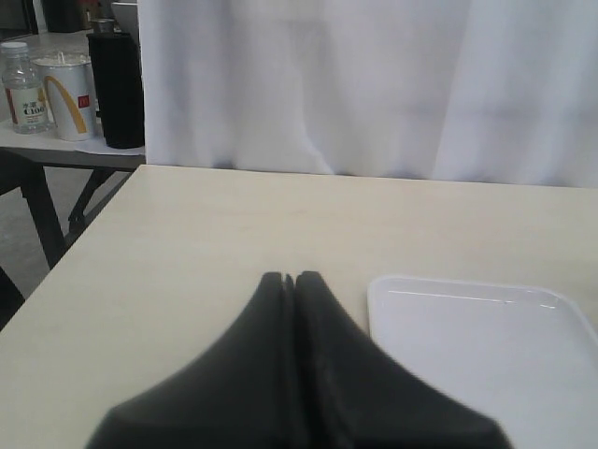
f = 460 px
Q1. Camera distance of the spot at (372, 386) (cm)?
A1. 6.6 cm

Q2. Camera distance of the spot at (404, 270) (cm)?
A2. 48.8 cm

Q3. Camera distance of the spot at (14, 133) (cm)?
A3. 84.6 cm

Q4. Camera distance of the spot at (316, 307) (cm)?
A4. 9.6 cm

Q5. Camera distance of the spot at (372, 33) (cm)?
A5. 59.3 cm

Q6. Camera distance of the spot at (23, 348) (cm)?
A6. 37.9 cm

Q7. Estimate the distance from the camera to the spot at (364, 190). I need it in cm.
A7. 65.8 cm

